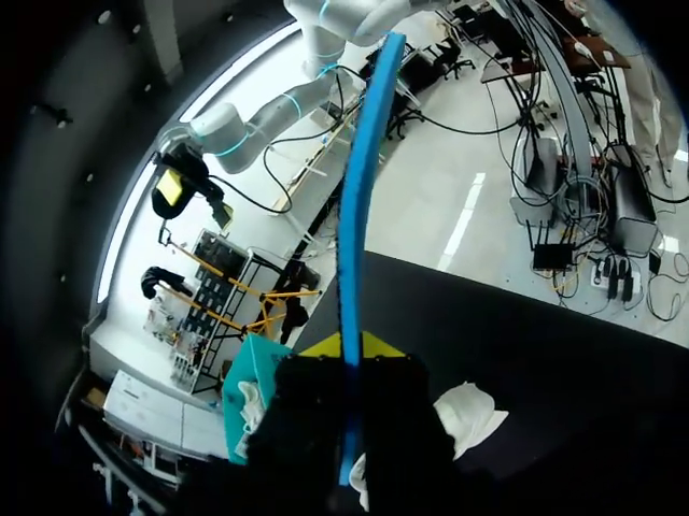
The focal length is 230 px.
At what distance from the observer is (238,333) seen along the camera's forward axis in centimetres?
273.3

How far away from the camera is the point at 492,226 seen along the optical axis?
1195 mm

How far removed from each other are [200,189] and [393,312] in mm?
432

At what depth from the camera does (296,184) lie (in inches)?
101.69

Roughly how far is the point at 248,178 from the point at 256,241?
34.13 inches

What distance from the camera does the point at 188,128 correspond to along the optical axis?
1.089 ft

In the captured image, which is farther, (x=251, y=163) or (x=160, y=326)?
(x=160, y=326)

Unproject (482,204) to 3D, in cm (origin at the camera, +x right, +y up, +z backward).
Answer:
(91.2, 33.2, -133.3)

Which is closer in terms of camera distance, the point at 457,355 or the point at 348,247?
the point at 348,247

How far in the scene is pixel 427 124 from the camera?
253.3cm

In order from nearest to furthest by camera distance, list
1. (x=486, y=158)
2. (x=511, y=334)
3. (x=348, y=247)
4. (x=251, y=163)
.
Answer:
(x=348, y=247) < (x=511, y=334) < (x=251, y=163) < (x=486, y=158)

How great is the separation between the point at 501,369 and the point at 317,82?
81.3 centimetres

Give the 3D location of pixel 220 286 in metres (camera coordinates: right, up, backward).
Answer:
(-1.589, -0.410, -2.452)

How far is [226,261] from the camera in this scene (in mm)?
2444

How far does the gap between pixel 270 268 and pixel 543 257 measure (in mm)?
2983

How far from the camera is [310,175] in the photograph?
321.4cm

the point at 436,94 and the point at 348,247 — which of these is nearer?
the point at 348,247

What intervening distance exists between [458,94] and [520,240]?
2665 millimetres

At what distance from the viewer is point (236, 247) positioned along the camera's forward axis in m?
2.547

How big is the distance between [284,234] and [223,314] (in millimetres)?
1398

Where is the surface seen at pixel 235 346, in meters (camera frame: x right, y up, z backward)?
(-1.736, -1.425, -2.931)

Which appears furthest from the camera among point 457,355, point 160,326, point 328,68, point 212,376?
point 212,376

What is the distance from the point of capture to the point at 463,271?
1228mm
